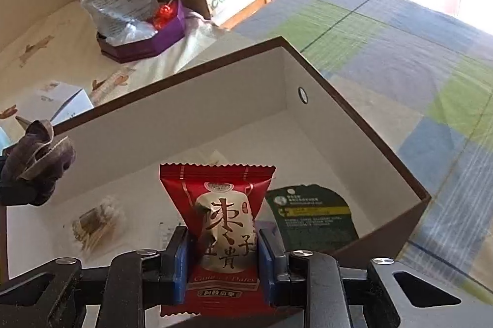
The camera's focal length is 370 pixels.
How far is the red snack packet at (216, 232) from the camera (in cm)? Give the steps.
Real size ≈ 5.8 cm
Opposite edges: (215, 314), (217, 166)
Size in the image = √((217 - 215)² + (314 - 166)²) = 148 px
Distance from the camera = focal length · real size / size in the image = 370 · 5.8 / 148 = 14.5 cm
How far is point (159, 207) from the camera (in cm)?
42.2
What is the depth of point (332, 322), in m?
0.06
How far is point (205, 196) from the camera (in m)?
0.14
